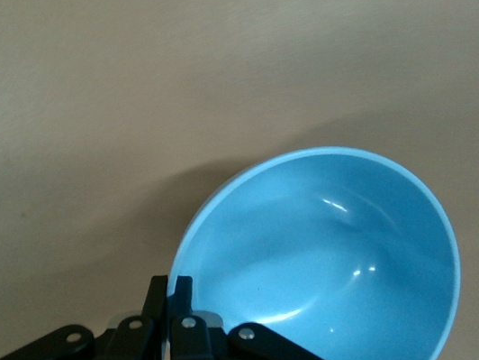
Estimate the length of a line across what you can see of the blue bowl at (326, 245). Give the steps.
Actual span ≈ 11.5 cm
Edges: (202, 207), (458, 298)
Apparent span = sqrt((458 - 202)^2 + (298 - 207)^2) = 272 px
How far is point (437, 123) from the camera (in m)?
0.23
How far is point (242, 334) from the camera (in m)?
0.11
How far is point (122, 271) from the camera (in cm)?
22.2
